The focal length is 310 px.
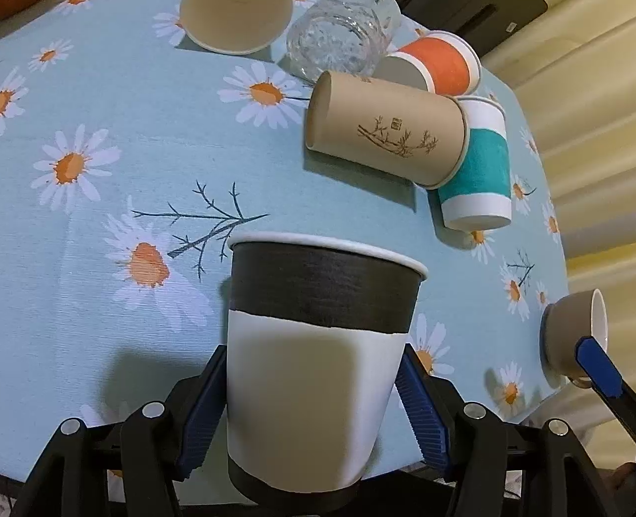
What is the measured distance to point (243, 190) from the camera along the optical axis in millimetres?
162

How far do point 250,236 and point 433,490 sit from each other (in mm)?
414

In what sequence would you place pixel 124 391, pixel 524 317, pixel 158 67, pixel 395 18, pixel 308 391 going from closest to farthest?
pixel 308 391 → pixel 124 391 → pixel 158 67 → pixel 395 18 → pixel 524 317

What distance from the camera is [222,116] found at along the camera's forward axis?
6.56 inches

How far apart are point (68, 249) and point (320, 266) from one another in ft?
0.422

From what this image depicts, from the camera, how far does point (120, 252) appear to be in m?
0.127

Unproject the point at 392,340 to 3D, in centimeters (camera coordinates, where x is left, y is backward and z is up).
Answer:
(-2.3, -8.9, -2.5)

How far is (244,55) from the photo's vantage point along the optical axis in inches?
7.29

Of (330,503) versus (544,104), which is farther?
(544,104)

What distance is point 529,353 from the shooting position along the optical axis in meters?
0.253

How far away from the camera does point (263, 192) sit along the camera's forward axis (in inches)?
6.59

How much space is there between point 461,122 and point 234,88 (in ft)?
0.478

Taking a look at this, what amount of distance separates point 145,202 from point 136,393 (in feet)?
0.310

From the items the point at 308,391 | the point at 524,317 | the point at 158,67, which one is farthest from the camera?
the point at 524,317

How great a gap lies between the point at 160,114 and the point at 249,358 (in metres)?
0.151

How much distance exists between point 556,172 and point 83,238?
1.080 meters

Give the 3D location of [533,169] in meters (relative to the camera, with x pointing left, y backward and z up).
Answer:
(-0.314, -0.355, 0.134)

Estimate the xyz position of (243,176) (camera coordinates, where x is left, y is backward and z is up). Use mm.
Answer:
(42, -164, 46)

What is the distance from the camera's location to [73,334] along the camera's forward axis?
0.108 metres

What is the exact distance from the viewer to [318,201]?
18.1cm

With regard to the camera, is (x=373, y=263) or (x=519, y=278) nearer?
(x=373, y=263)

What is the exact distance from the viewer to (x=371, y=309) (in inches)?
3.27

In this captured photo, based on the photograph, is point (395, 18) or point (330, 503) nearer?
point (330, 503)
